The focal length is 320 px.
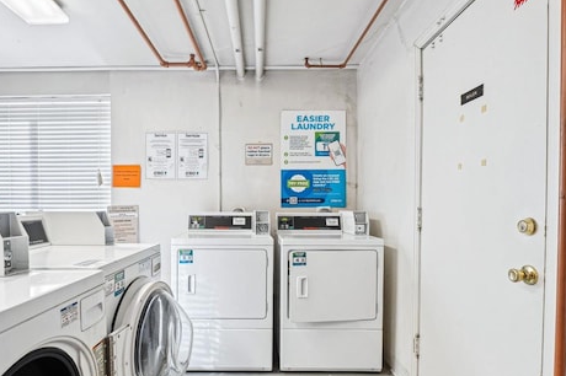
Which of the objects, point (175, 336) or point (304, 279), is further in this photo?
point (304, 279)

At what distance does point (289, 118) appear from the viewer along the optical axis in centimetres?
302

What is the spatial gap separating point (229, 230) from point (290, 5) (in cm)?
161

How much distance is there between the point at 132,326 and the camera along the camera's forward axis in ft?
3.85

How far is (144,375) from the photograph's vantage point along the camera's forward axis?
1.29m

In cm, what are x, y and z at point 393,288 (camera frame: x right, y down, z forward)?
(75, 71, 231)

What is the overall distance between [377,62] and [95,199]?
274cm

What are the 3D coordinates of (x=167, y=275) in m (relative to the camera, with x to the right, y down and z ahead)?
(-1.09, 0.83, 2.88)

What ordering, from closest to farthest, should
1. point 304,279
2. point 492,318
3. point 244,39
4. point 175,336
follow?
point 492,318
point 175,336
point 304,279
point 244,39

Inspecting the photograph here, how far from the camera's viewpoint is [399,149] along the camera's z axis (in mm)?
2244

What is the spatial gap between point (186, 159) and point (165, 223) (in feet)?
2.05

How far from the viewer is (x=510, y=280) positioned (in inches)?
50.7

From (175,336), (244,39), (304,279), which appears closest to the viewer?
(175,336)

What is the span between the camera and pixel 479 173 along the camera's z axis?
1.48 m

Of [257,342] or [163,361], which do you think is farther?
[257,342]

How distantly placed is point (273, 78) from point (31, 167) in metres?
2.44

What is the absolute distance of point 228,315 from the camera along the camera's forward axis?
2.13 meters

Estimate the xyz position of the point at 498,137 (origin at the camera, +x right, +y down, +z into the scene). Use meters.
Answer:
(0.83, -0.19, 1.39)

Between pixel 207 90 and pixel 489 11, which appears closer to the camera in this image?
pixel 489 11

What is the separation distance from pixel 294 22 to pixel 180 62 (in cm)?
113

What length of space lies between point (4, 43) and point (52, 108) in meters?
0.65

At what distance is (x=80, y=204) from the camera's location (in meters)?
2.89

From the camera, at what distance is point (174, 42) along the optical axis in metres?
2.53
